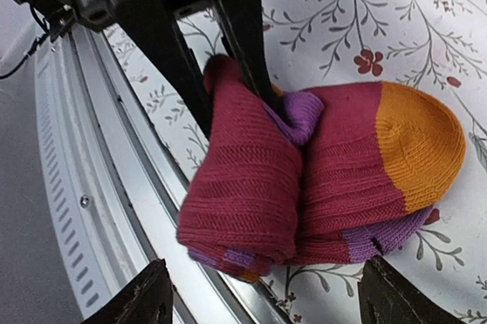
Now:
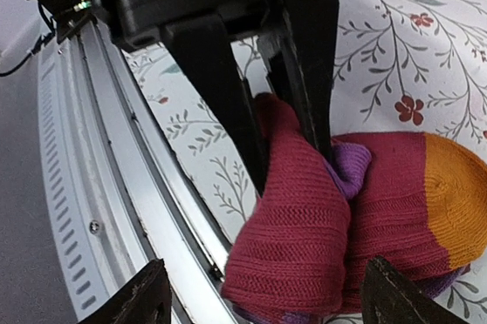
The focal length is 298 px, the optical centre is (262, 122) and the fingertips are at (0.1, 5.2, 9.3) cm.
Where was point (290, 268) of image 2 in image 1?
[228, 203]
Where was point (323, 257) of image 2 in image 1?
[261, 193]
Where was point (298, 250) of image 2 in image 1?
[236, 186]
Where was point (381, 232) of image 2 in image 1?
[334, 176]
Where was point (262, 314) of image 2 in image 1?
[206, 252]
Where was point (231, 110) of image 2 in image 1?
[170, 62]
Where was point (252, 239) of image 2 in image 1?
[198, 180]
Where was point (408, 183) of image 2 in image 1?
[359, 127]
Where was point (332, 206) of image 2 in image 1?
[271, 146]
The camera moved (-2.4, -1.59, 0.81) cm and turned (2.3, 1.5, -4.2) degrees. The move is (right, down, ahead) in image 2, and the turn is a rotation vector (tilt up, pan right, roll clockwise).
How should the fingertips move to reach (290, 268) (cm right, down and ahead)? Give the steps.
Match in image 1: (228, 203)
Lens distortion: large, but it mostly cancels out here
Without the rotation = (228, 203) rotated by (-2.3, -1.5, 4.2) degrees = (213, 213)
Parallax in x = 213 - 290 = -77 px
Pixels from centre = 213 - 262 = -49 px
Depth = (focal length · move right - pixels from centre · move ahead) / parallax = (298 · (-2.4) - (-49) · 0.81) / (-77) = (-715.2 - (-39.69)) / (-77) = -675.51 / (-77) = 8.8 cm
Right of the camera ≈ 0.9 cm
Down from the camera ≈ 4.7 cm
Offset = (right, down, depth) - fingertips = (0.9, 4.7, 8.8) - (0.1, 5.2, 9.3) = (0.8, -0.5, -0.5) cm
Between the fingers? yes
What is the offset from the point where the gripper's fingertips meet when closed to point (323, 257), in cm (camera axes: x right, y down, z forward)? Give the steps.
Match in image 1: (261, 193)
Lens distortion: large, but it mostly cancels out here
Without the rotation = (261, 193) rotated by (-2.3, -1.5, 4.2) degrees = (247, 205)
Parallax in x = 247 - 323 = -76 px
Pixels from centre = 247 - 262 = -15 px
Depth = (focal length · move right - pixels from centre · move ahead) / parallax = (298 · (-2.4) - (-15) · 0.81) / (-76) = (-715.2 - (-12.15)) / (-76) = -703.05 / (-76) = 9.3 cm
Right of the camera ≈ 2.1 cm
Down from the camera ≈ 4.6 cm
Offset = (right, down, depth) - fingertips = (2.1, 4.6, 9.3) - (0.1, 5.2, 9.3) = (2.0, -0.6, 0.0) cm
Between the fingers? yes
